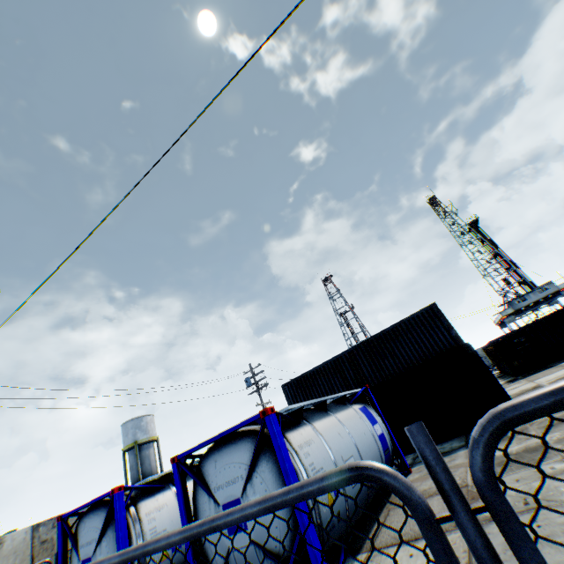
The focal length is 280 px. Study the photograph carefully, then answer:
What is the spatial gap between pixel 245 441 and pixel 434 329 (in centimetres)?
1491

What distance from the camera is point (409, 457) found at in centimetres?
1161

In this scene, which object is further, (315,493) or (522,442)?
(522,442)

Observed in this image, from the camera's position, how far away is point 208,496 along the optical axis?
18.8 ft

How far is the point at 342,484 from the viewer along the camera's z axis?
3.49ft

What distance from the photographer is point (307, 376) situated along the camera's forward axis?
20469mm

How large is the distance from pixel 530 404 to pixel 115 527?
9.49 meters

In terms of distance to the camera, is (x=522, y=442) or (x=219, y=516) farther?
(x=522, y=442)

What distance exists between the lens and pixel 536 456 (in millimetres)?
6488

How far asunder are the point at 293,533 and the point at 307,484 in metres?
5.04

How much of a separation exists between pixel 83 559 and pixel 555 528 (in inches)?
399

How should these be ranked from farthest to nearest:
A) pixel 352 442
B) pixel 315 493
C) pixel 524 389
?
1. pixel 524 389
2. pixel 352 442
3. pixel 315 493

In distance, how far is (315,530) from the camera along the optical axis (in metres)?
4.79

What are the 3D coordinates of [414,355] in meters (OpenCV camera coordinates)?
(8.06, 4.47, 17.14)

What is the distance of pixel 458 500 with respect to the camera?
0.87 meters

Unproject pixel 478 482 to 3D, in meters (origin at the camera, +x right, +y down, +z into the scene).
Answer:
(0.60, 0.61, 0.86)

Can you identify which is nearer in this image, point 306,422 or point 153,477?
point 306,422

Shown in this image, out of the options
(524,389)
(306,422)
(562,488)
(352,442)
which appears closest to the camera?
(562,488)

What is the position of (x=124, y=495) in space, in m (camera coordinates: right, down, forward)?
(-4.32, 5.86, 7.74)

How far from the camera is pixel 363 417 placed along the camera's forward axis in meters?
9.19

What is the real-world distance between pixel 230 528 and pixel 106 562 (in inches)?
185

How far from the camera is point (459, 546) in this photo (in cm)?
448

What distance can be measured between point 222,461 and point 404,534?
12.9ft
